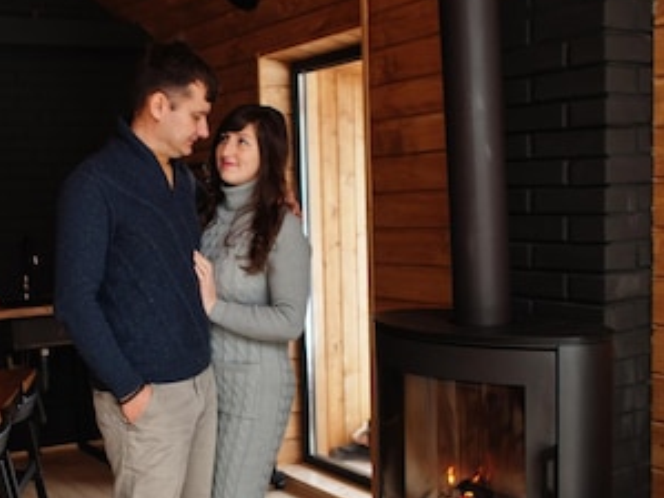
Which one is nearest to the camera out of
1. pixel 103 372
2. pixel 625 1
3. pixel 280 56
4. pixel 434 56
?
pixel 103 372

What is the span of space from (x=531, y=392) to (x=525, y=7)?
1.08 meters

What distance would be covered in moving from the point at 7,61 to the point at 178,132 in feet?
10.6

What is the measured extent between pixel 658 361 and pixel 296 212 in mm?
1049

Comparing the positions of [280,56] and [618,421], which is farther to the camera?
[280,56]

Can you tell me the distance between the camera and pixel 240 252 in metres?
2.67

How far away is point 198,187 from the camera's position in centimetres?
281

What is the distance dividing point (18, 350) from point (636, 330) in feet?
9.71

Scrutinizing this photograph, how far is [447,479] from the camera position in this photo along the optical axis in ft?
8.41

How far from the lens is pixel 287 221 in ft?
8.65

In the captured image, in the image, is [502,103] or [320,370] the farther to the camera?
[320,370]

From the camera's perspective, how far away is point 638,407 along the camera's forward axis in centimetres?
271

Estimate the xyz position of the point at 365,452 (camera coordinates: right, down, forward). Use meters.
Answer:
(0.16, 1.01, 4.80)

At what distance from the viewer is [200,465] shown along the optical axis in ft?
8.10

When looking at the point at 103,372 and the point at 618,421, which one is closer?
the point at 103,372

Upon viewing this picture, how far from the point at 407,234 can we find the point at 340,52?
1173mm

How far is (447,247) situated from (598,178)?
0.84m

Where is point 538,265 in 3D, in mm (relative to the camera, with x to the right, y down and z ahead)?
(565, 49, 2774)

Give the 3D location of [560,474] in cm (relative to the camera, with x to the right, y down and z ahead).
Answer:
(53, 54, 235)

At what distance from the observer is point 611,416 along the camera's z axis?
2.52 meters

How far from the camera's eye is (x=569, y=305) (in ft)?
8.80

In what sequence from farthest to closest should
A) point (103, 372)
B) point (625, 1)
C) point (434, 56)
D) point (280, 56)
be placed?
point (280, 56), point (434, 56), point (625, 1), point (103, 372)

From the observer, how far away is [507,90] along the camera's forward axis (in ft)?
9.32
